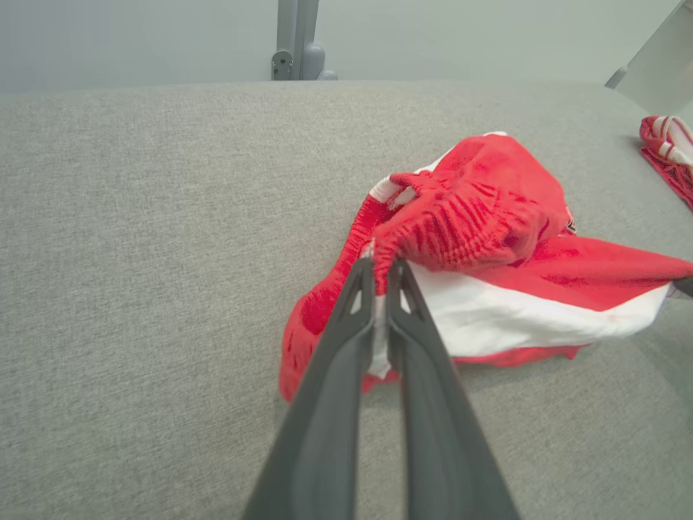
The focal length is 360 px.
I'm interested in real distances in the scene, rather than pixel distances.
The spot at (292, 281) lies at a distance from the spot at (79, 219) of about 13.6 centimeters.
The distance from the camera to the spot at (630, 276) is 20.4 centimeters.
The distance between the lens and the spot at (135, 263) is 21.1 centimeters.
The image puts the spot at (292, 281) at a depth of 22.2 centimeters.
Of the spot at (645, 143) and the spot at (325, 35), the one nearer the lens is the spot at (645, 143).
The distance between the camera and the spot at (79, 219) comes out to 22.0 centimeters.
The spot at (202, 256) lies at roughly 22.0 centimeters from the camera.
